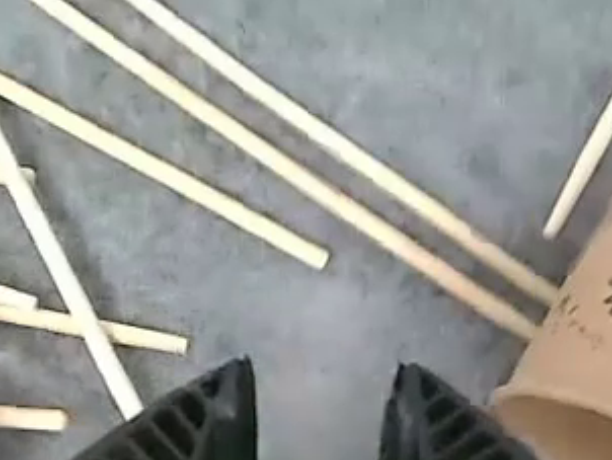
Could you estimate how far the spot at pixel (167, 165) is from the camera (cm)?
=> From the lens, the spot at pixel (167, 165) is about 26.7 cm away.
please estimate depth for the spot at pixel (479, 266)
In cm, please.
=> Looking through the camera, the spot at pixel (479, 266) is about 26.8 cm away.
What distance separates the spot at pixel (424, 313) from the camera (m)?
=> The spot at pixel (424, 313) appears at a camera distance of 0.265 m.
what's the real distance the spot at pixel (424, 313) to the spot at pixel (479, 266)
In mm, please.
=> Between the spot at pixel (424, 313) and the spot at pixel (479, 266), the distance is 22 mm.
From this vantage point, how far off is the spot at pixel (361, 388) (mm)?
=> From the lens, the spot at pixel (361, 388) is about 258 mm away.
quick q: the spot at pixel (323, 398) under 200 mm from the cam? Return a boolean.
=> False
